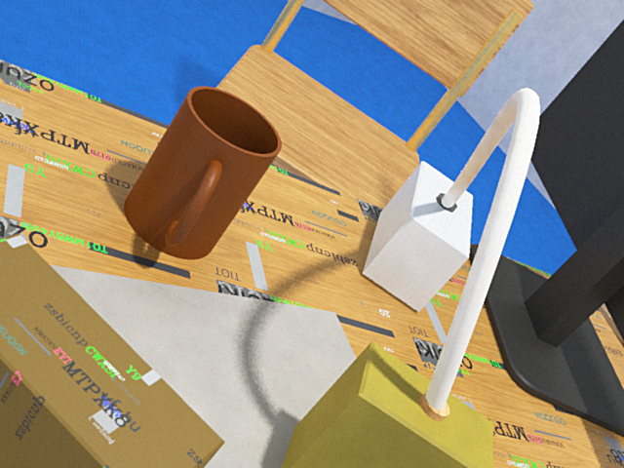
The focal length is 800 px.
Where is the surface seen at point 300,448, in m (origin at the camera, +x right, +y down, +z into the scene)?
(-0.007, 0.127, 0.478)

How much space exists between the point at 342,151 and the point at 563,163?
656 mm

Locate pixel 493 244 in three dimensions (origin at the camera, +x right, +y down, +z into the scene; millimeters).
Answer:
(93, 5, 410)

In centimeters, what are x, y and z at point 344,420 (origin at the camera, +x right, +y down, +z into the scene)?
(1.8, 10.4, 44.7)

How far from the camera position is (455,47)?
1654 mm

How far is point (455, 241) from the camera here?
2.287 ft

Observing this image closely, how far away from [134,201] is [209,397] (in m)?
0.165

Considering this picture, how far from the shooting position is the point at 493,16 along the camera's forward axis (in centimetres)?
161.2

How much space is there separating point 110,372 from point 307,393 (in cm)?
34.2

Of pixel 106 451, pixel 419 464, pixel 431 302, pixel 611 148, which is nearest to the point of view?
pixel 106 451

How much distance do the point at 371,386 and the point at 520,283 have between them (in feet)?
1.580

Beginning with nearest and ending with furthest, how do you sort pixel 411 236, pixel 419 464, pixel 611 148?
1. pixel 419 464
2. pixel 411 236
3. pixel 611 148

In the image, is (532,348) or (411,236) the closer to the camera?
(411,236)

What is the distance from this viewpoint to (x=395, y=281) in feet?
2.354

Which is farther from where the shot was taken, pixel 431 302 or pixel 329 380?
pixel 431 302

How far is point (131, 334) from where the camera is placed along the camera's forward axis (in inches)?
19.89

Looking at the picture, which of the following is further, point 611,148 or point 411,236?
point 611,148

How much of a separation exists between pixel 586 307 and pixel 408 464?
1.315 ft

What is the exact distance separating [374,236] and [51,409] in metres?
0.585

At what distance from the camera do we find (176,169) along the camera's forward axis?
0.555 meters

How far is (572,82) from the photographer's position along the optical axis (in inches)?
39.32

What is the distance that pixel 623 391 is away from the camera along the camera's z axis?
829 mm

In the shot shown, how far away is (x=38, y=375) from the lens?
215mm
